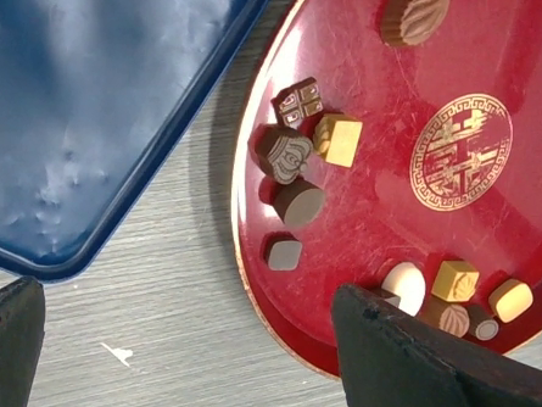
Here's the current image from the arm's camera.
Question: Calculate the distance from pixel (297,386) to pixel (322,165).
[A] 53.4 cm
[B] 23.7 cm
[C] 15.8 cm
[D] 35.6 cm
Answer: C

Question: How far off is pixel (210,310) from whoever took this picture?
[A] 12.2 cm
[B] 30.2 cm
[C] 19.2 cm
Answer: B

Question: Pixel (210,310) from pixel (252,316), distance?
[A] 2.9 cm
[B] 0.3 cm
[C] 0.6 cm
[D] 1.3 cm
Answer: A

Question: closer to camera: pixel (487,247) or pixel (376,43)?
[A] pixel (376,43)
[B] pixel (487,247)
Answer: A

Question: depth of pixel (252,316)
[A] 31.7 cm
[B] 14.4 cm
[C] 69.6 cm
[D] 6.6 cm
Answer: A

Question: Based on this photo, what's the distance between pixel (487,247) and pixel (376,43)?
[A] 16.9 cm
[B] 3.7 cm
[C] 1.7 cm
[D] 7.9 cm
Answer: A

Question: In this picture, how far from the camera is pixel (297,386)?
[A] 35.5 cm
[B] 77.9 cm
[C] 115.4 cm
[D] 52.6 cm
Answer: A

